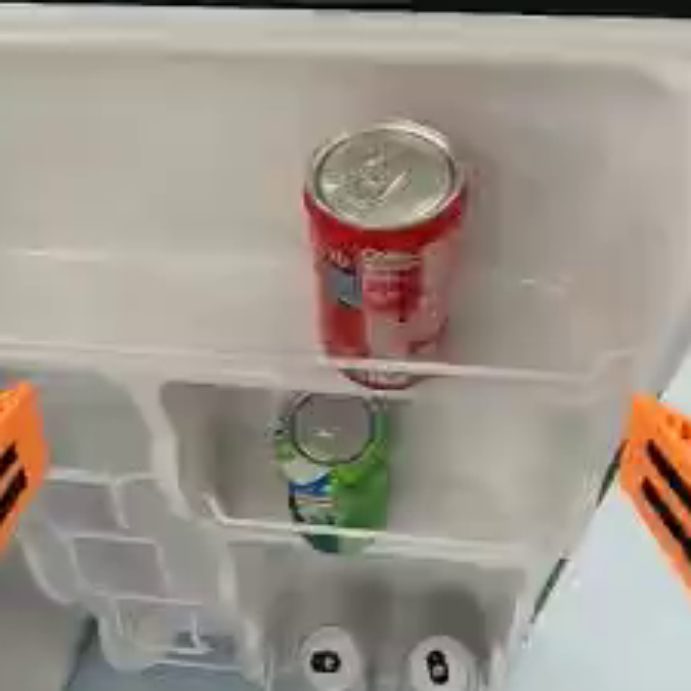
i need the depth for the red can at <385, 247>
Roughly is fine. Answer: Approximately 0.24 metres.
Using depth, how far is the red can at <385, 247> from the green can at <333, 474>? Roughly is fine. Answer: Approximately 0.18 metres.
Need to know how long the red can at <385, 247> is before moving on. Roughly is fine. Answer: Approximately 0.09 metres.
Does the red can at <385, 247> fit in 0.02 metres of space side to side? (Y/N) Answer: N.
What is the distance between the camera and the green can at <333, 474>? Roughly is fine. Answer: Approximately 0.38 metres.
